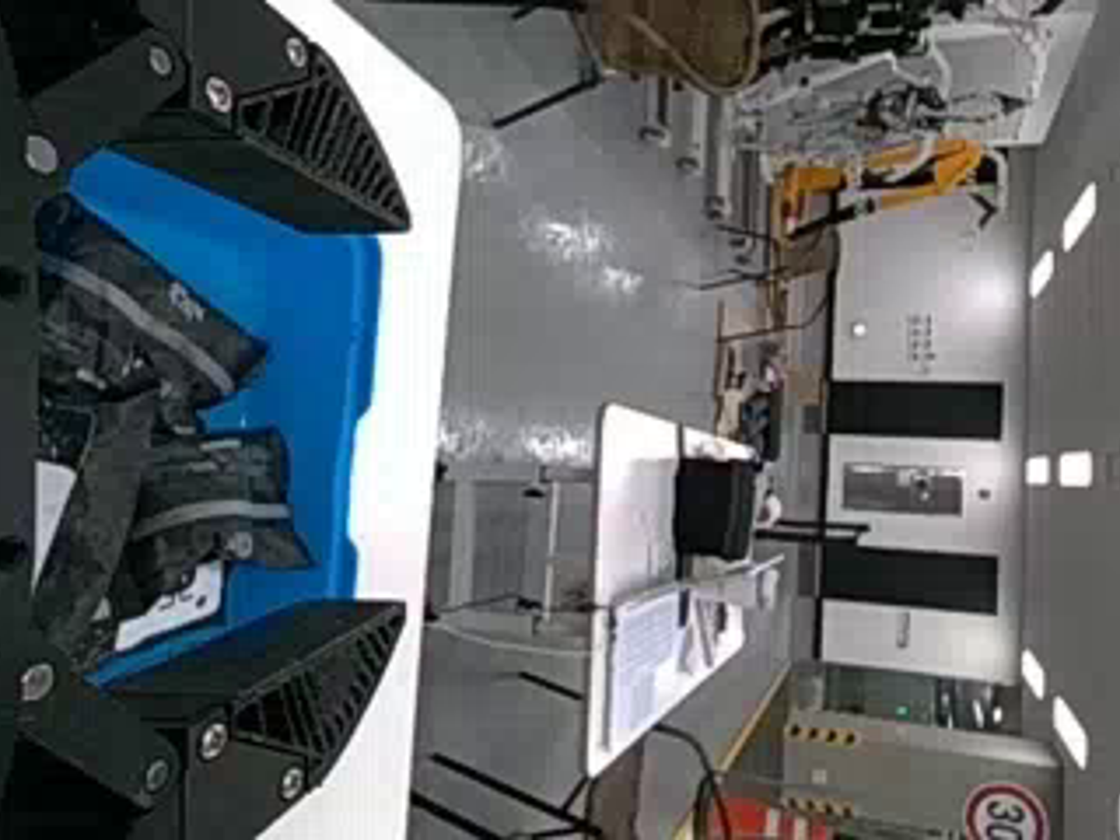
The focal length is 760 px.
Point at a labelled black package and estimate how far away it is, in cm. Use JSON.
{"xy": [134, 327], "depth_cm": 38.6}
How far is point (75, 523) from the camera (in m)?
0.34
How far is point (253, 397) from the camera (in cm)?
47.1
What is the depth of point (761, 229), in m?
5.68
